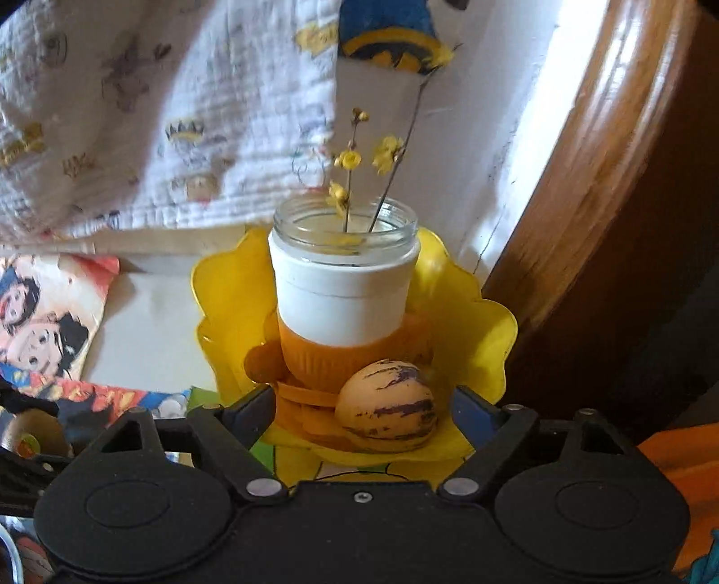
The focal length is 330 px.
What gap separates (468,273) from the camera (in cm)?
27.3

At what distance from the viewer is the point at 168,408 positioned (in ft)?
0.766

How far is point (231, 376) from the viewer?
174 millimetres

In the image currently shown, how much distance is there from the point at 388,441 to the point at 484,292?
0.662ft

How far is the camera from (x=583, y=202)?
0.595 feet

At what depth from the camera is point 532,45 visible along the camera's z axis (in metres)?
0.192

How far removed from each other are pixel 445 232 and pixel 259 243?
19.2 centimetres

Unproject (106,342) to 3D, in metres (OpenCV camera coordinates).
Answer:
(-0.251, 0.031, 0.257)

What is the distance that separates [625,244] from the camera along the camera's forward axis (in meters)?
0.184

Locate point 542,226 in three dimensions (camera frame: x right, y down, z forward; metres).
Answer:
(0.136, -0.064, 0.224)

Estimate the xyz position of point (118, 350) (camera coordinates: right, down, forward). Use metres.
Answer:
(-0.232, 0.038, 0.255)

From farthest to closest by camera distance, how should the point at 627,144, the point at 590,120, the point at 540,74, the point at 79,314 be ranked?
the point at 79,314 > the point at 540,74 > the point at 590,120 > the point at 627,144

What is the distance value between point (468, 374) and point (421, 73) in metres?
0.235

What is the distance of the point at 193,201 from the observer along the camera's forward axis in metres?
0.245

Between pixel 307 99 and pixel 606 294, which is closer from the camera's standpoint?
pixel 307 99

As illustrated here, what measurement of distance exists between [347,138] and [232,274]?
126 millimetres

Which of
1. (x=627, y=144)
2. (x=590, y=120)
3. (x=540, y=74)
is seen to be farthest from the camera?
(x=540, y=74)

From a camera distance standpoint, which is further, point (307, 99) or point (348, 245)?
point (307, 99)

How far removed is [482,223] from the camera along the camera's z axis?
32.0 centimetres

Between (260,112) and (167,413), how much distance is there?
0.792 ft

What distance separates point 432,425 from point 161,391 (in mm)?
222

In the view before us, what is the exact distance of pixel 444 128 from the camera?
0.251m

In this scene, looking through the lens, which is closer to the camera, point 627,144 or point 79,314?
point 627,144
